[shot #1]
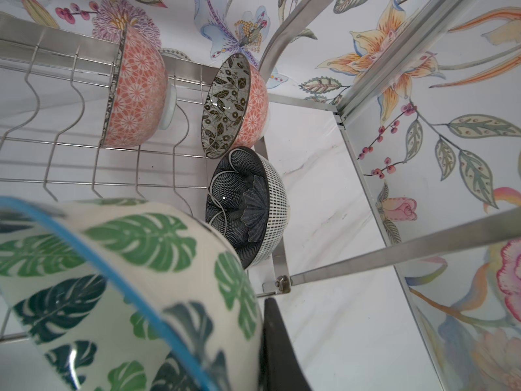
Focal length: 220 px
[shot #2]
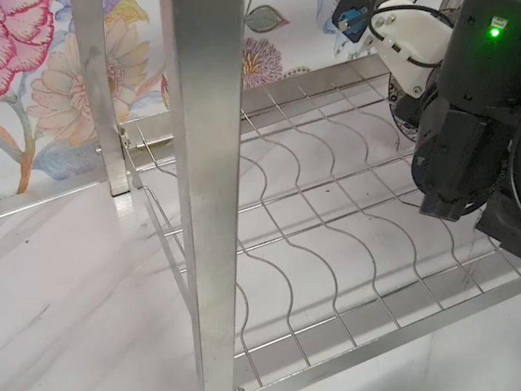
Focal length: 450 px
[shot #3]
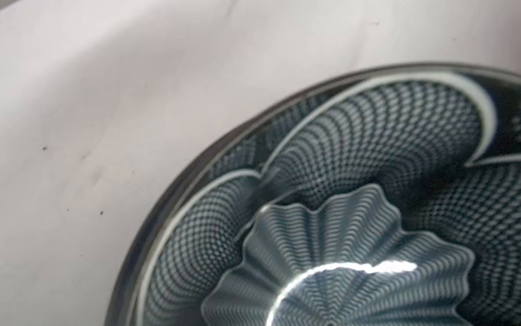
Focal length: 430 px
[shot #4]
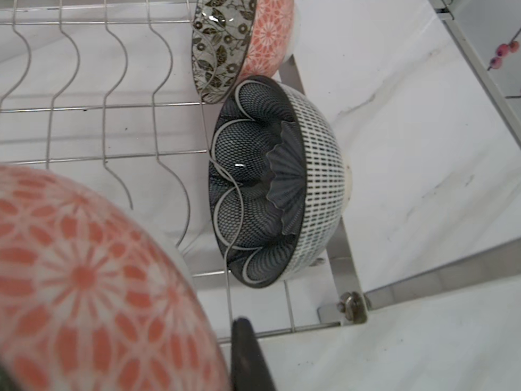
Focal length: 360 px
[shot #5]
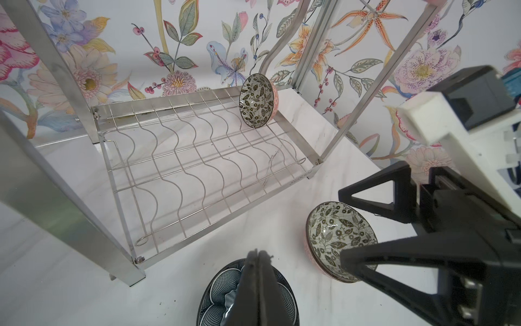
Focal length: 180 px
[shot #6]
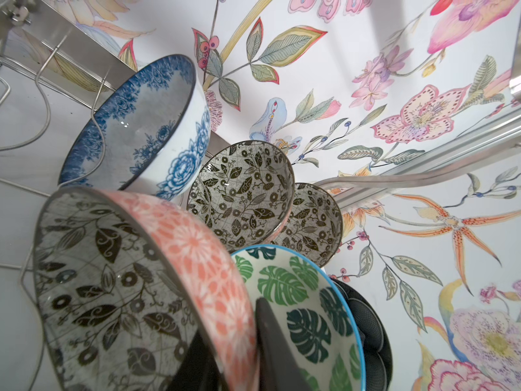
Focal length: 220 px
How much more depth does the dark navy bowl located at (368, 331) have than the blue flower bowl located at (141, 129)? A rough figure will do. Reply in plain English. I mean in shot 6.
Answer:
From the camera, the dark navy bowl located at (368, 331) is more distant than the blue flower bowl located at (141, 129) by 7 cm.
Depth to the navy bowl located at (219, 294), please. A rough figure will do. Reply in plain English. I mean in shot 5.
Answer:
Relative to the camera, the navy bowl located at (219, 294) sits at a depth of 22 cm.
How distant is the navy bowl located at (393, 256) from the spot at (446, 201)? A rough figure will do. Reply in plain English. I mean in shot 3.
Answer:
The actual distance between the spot at (446, 201) and the navy bowl located at (393, 256) is close to 2 cm.
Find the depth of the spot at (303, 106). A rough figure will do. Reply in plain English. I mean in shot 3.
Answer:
The spot at (303, 106) has a depth from the camera of 9 cm.
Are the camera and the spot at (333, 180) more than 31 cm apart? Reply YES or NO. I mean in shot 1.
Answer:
YES
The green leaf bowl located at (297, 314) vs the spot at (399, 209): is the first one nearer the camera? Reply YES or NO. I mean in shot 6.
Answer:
YES
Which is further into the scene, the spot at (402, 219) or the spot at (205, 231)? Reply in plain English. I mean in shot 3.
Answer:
Out of the spot at (402, 219) and the spot at (205, 231), the one further from the camera is the spot at (402, 219).
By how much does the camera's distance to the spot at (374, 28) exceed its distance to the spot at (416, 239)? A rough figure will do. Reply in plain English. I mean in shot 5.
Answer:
With the spot at (416, 239) set to zero depth, the spot at (374, 28) sits at 40 cm.
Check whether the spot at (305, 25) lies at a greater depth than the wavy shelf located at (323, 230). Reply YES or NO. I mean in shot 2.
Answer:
YES
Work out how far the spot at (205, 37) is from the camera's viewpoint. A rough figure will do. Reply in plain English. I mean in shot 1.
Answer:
The spot at (205, 37) has a depth from the camera of 35 cm.
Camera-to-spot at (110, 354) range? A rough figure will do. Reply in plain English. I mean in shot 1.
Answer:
Seen from the camera, the spot at (110, 354) lies at a depth of 11 cm.
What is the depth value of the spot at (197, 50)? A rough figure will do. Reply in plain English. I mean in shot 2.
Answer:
The spot at (197, 50) lies at roughly 12 cm from the camera.
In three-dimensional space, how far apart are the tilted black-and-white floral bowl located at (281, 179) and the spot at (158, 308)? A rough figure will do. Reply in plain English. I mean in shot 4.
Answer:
distance from the tilted black-and-white floral bowl located at (281, 179) to the spot at (158, 308) is roughly 20 cm
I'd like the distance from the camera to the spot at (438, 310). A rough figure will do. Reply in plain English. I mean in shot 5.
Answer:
The distance between the lens and the spot at (438, 310) is 12 cm.
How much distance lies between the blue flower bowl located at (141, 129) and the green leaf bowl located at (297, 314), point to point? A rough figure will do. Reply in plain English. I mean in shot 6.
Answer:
A straight line from the blue flower bowl located at (141, 129) to the green leaf bowl located at (297, 314) would be 20 cm long.
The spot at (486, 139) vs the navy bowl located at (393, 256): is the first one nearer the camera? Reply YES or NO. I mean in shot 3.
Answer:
YES
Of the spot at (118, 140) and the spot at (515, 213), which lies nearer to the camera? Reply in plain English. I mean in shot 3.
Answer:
Between the spot at (118, 140) and the spot at (515, 213), the lens is nearest to the spot at (515, 213).
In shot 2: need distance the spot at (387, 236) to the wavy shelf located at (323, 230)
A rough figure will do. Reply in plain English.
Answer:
The Euclidean distance from the spot at (387, 236) to the wavy shelf located at (323, 230) measures 6 cm.
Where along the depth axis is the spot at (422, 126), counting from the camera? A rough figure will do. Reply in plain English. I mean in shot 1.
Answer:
The spot at (422, 126) sits 41 cm from the camera.
